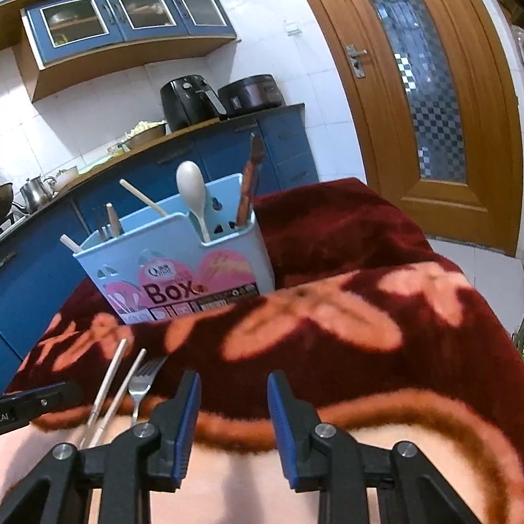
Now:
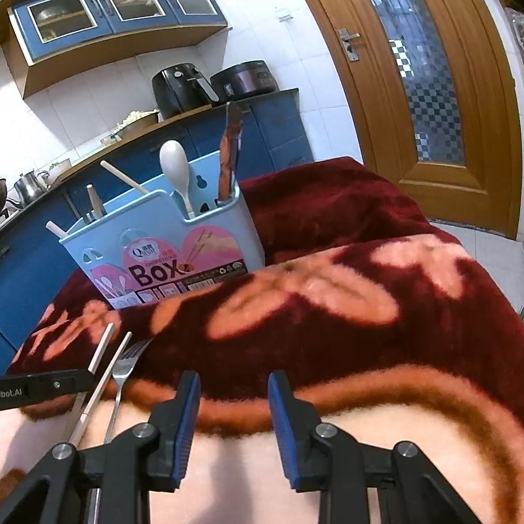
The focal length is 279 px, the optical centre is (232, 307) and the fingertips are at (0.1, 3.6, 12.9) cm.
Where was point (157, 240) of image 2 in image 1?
[174, 261]
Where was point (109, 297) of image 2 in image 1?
[121, 313]
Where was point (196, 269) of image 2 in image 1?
[210, 290]
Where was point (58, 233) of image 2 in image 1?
[72, 247]
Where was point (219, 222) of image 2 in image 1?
[235, 246]
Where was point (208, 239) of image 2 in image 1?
[223, 262]
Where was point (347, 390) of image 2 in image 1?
[355, 411]
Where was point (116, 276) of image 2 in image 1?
[129, 293]
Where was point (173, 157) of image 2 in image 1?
[190, 179]
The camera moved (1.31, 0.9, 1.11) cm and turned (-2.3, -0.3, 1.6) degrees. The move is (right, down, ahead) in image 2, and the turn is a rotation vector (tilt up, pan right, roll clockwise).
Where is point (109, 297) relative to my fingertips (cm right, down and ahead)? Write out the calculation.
Match in image 1: (121, 313)
Lens distortion: too large to triangulate
Estimated depth ≈ 29.6 cm
Right of the camera ≈ -14.0 cm
Down from the camera ≈ -1.2 cm
From the fingertips = (right, down, depth) − fingertips = (-14.0, -1.2, 29.6) − (0.1, 3.6, 12.9) = (-14.1, -4.8, 16.7) cm
Between the fingers? no
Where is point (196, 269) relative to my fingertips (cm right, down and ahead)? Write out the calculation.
Match in image 1: (210, 290)
Lens distortion: small
Without the rotation = (210, 290) rotated by (2.3, 0.3, -1.6) degrees = (211, 279)
Parallax in x = 211 − 196 = 15 px
Pixels from centre = 211 − 232 = -21 px
Depth = (focal length × move right − pixels from centre × move ahead) / parallax = (279 × 1.31 − (-21) × 1.11) / 15 = (365.49 − (-23.31)) / 15 = 388.8 / 15 = 25.9 cm
Right of the camera = (x − centre x) × depth / focal length = (196 − 232) × 25.9 / 279 = -3.3 cm
Down from the camera = (y − centre y) × depth / focal length = (269 − 307) × 25.9 / 279 = -3.5 cm
From the fingertips = (right, down, depth) − fingertips = (-3.3, -3.5, 25.9) − (0.1, 3.6, 12.9) = (-3.4, -7.1, 13.0) cm
Between the fingers? no
